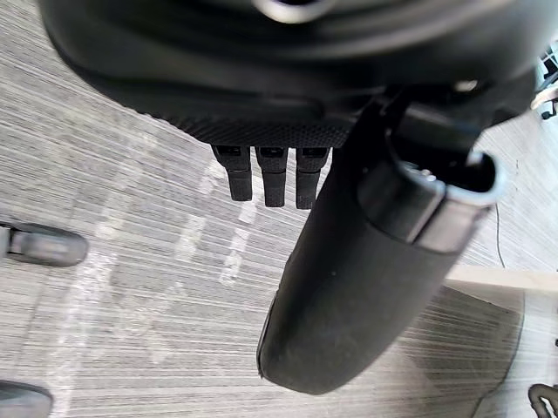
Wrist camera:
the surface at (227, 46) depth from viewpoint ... 4.0 cm.
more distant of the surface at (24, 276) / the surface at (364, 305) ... The surface at (24, 276).
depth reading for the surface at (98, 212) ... 51.6 cm.
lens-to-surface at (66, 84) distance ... 49.0 cm.
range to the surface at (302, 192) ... 15.1 cm.
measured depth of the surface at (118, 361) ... 52.0 cm.
